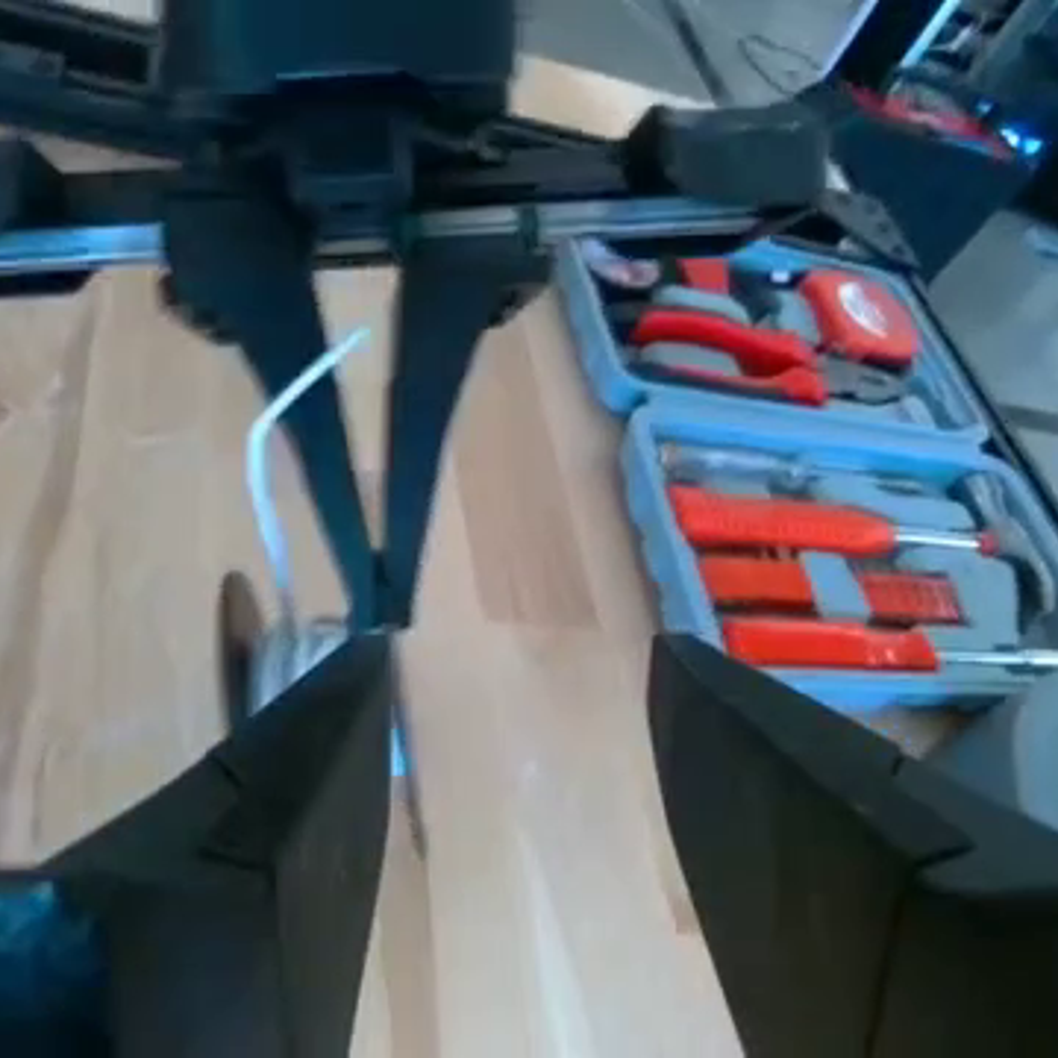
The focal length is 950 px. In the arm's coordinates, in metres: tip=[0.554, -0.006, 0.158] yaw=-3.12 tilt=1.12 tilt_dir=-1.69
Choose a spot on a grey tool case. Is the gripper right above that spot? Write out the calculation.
Grey tool case: pixel (827, 442)
Going straight down, the gripper lands at: (282, 1041)
Gap right in the picture ≈ 0.198 m
Gap up in the picture ≈ 0.235 m
Picture right, in the arm's axes = (cos(yaw), sin(yaw)) = (cos(-3.12), sin(-3.12)) = (-1.000, -0.022)
Picture up, in the arm's axes = (-sin(yaw), cos(yaw)) = (0.022, -1.000)
Move = gap right × picture right + gap up × picture up = 0.198 × (-1.000, -0.022) + 0.235 × (0.022, -1.000) = (-0.193, -0.239) m
New position = tip + move = (0.554, -0.006) + (-0.193, -0.239) = (0.361, -0.245) m
Distance to move = √((-0.193)² + (-0.239)²) = 0.307 m
Lined up (within 0.02 m)? 0.307 ≥ 0.02, so no
